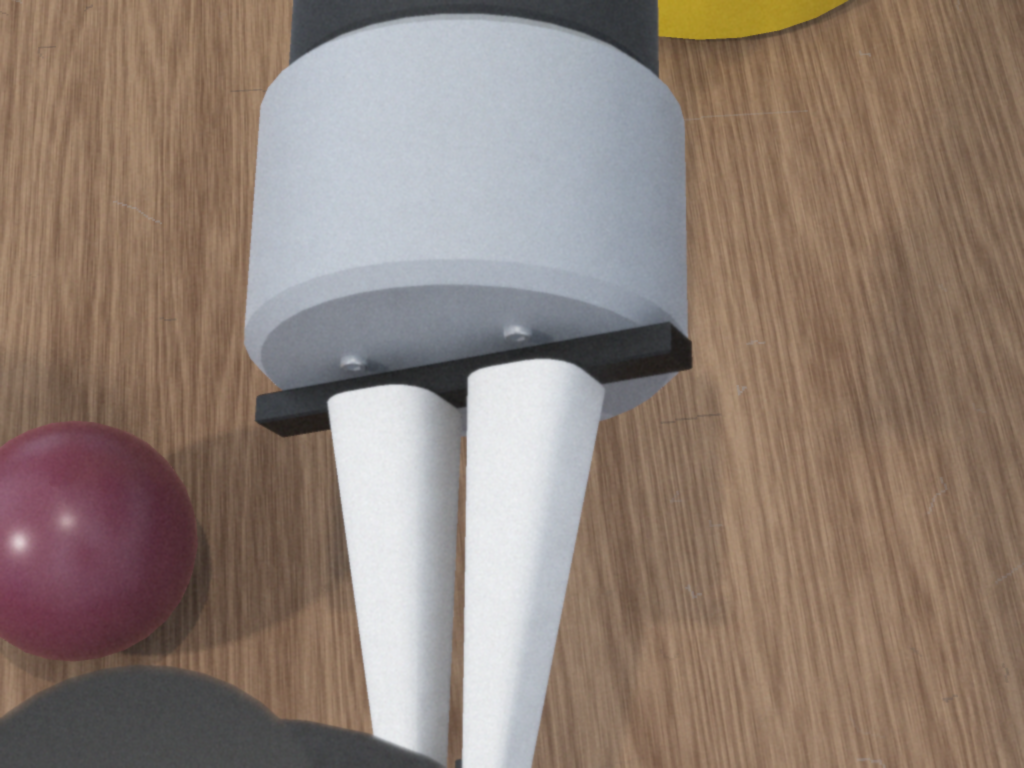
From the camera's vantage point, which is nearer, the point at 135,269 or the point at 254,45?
the point at 135,269

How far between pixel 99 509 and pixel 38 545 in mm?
16

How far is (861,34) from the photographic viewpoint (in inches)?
23.99

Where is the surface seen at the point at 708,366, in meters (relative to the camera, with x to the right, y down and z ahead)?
(0.053, -0.005, 0.545)

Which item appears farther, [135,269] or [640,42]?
[135,269]

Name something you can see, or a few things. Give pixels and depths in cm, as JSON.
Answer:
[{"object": "ball", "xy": [89, 540], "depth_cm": 45.4}]

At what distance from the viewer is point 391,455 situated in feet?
1.20

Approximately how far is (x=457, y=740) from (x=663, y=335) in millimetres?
167

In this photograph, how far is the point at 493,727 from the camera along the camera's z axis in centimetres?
34.1

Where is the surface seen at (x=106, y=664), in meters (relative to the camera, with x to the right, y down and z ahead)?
(-0.099, 0.068, 0.495)

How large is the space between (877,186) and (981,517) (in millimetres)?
108

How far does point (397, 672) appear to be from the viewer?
1.156 ft

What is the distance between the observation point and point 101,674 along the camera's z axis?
0.16m

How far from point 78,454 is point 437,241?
15.5cm

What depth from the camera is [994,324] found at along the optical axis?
55.4cm

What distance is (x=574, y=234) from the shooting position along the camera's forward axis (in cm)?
34.6

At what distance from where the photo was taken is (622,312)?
1.156ft

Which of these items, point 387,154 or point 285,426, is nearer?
point 387,154
